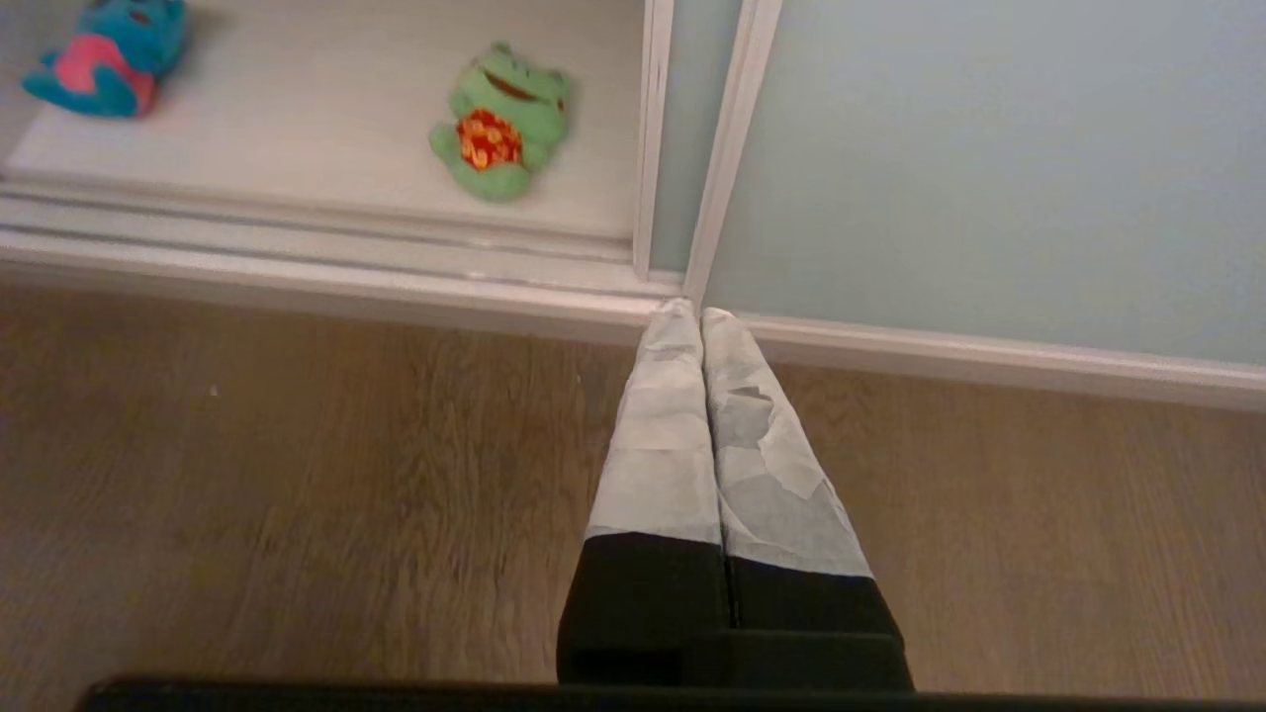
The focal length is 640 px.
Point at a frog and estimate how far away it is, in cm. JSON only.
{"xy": [507, 100], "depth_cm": 68.5}
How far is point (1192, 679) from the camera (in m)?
0.64
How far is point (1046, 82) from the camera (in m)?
0.39
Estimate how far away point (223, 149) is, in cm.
73.6
